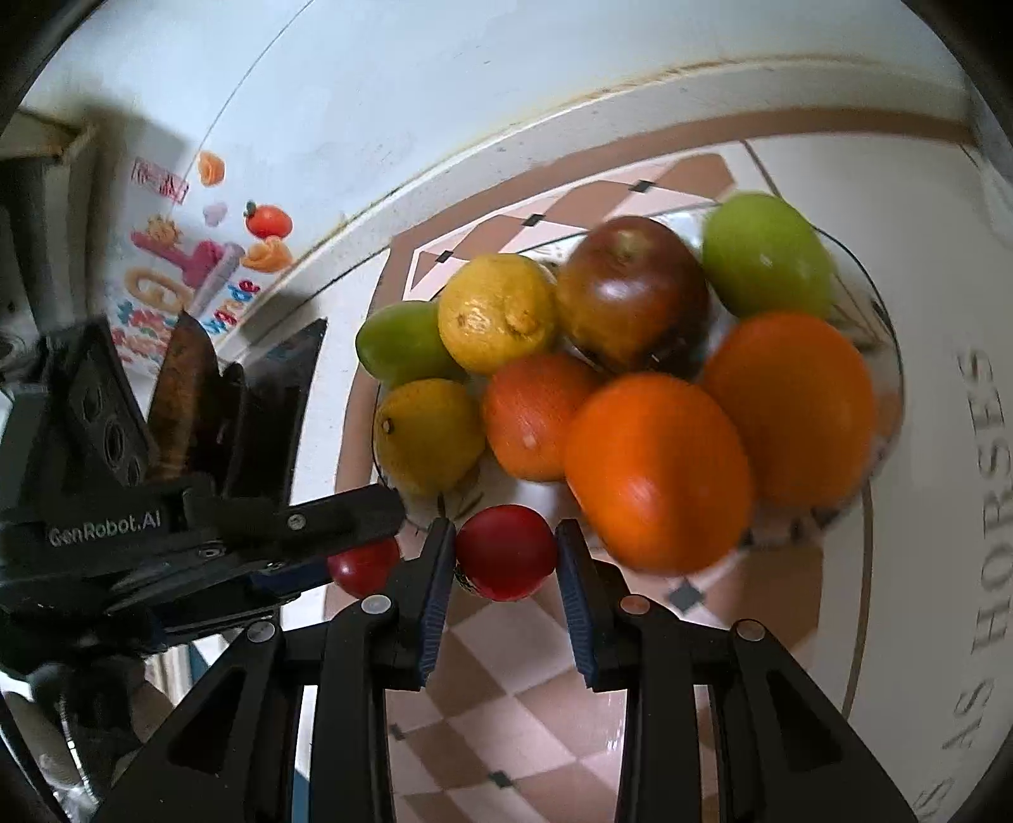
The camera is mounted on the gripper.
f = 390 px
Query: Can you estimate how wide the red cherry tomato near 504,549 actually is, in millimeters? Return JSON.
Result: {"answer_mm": 29}
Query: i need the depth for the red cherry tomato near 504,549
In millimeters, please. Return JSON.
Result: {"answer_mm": 110}
